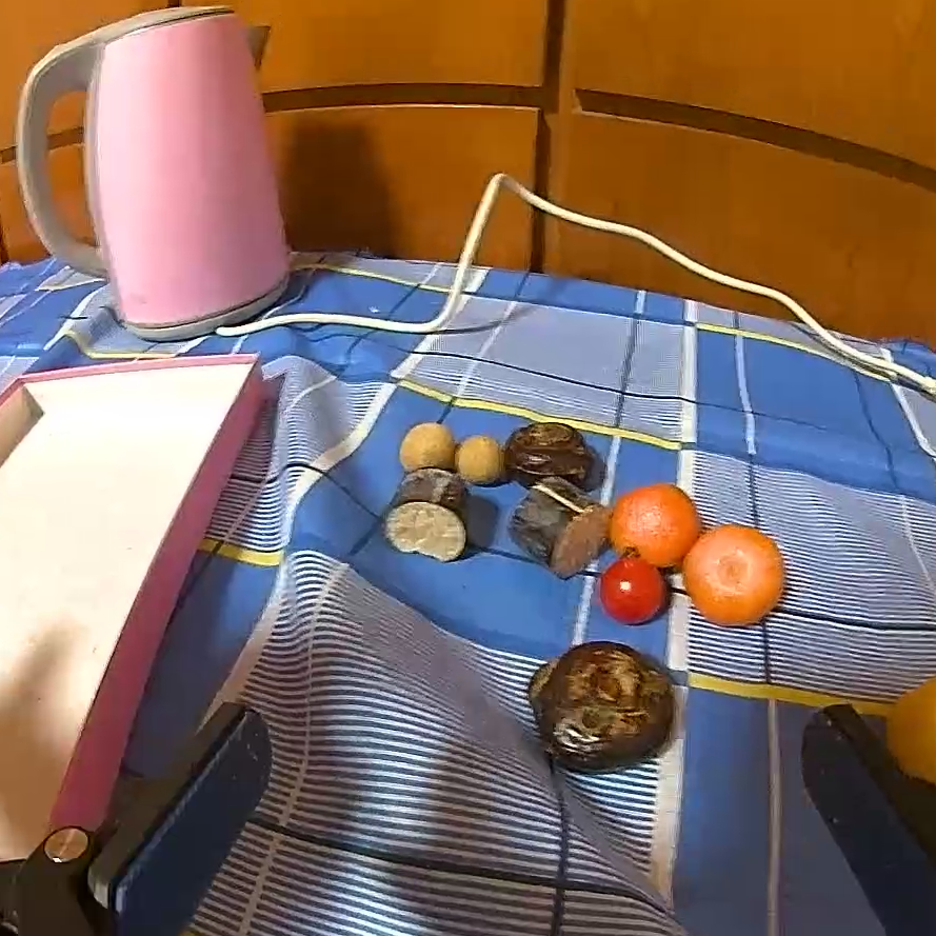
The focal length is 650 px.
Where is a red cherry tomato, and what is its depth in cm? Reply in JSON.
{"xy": [632, 588], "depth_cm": 24.9}
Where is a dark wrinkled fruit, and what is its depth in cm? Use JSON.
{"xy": [601, 703], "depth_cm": 20.1}
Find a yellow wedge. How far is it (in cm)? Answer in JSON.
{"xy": [924, 724], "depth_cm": 20.0}
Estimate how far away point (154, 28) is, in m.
0.278
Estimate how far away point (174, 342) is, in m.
0.419
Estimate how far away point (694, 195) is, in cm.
48.0
